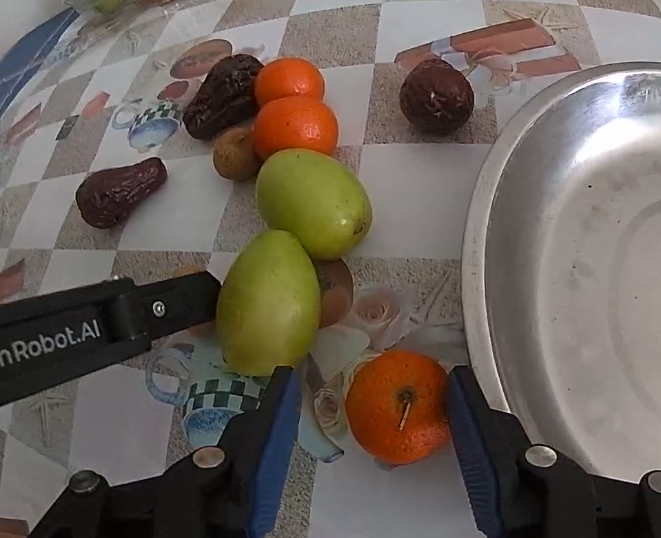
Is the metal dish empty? Yes, the visible part of the metal dish is empty.
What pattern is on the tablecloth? Checks with printed cups and flowers
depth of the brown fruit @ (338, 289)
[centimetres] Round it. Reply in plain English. Relative to the camera, the brown fruit @ (338, 289) sits at a depth of 18 centimetres.
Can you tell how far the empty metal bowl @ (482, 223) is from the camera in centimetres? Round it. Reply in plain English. Measured from the camera, the empty metal bowl @ (482, 223) is 14 centimetres away.
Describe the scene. Green, orange and dark wrinkled fruits are spread over a patterned tablecloth, with a shiny metal dish on the right. A black gripper with blue-lined fingers reaches in from the bottom around an orange fruit, and another black arm-like part comes in from the left.
